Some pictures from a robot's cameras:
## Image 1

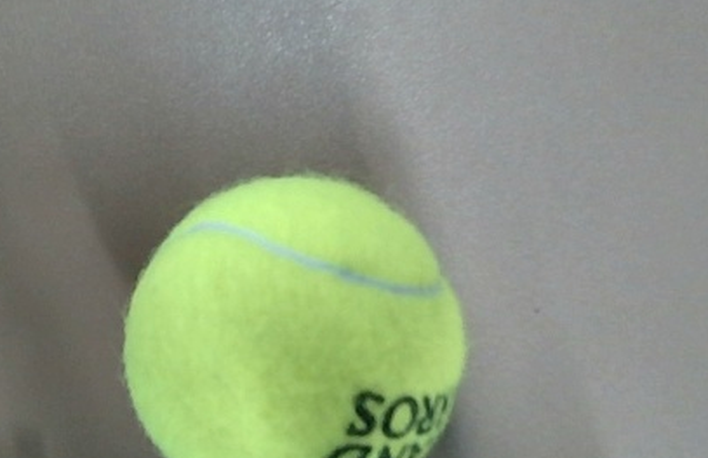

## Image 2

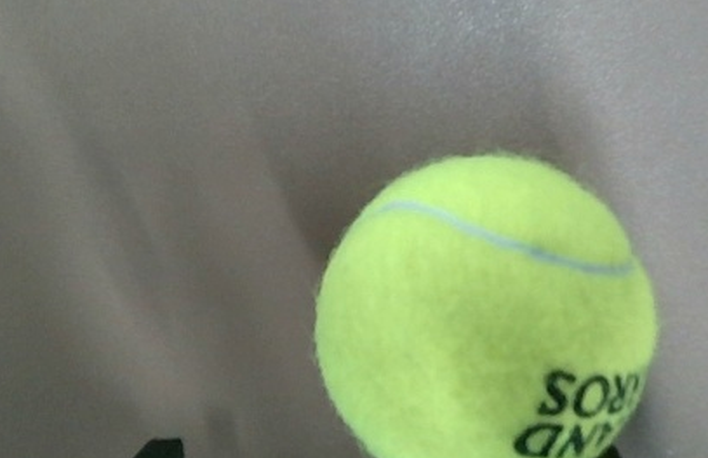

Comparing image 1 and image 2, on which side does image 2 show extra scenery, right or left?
Left.
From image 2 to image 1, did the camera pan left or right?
Right.
